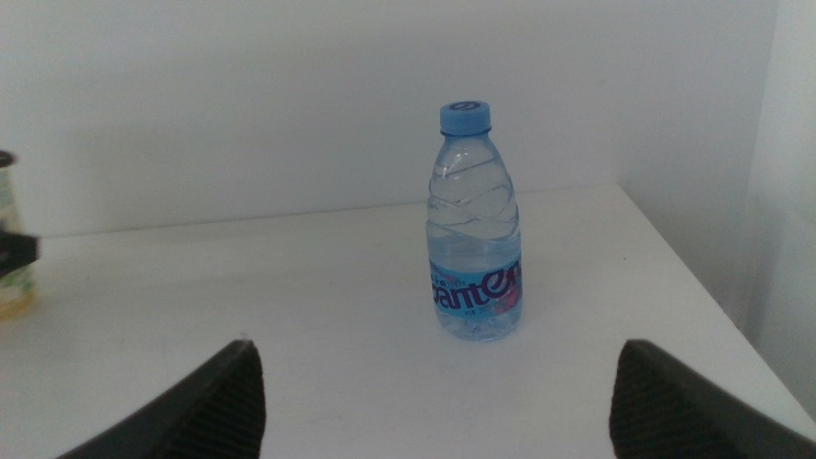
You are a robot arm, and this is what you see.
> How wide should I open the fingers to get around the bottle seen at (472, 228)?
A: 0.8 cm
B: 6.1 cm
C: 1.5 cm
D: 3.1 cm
B
